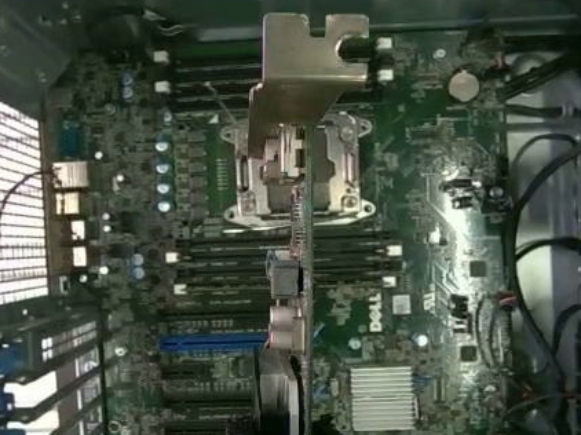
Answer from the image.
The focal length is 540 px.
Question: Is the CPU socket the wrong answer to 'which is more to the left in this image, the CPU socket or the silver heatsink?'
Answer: No.

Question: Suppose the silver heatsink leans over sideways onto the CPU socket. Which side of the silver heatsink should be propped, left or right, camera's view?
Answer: Left.

